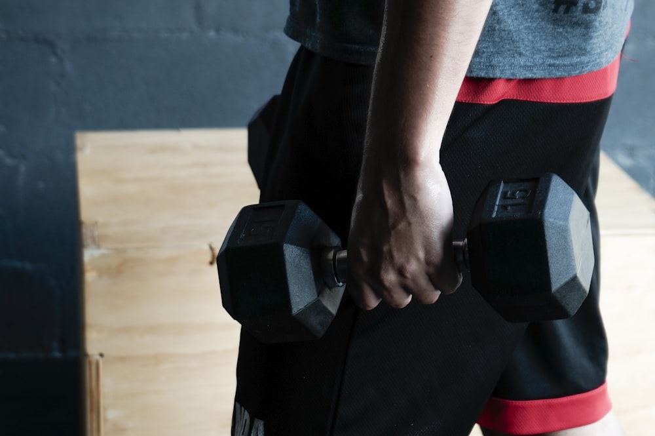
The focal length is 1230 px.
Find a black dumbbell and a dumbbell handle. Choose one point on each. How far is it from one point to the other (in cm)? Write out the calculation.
Black dumbbell: at (494, 252), depth ≈ 93.0 cm
Dumbbell handle: at (341, 263), depth ≈ 98.7 cm
Difference across the image ≈ 11.5 cm
Depth difference = 98.7 - 93.0 = 5.7 cm
Distance = √(difference across the image² + depth difference²) = √(11.5² + 5.7²) = 12.8 cm
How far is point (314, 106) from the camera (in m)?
1.016
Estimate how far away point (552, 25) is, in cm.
96.9
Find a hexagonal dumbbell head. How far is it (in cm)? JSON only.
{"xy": [531, 249], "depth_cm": 92.8}
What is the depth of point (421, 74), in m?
0.903
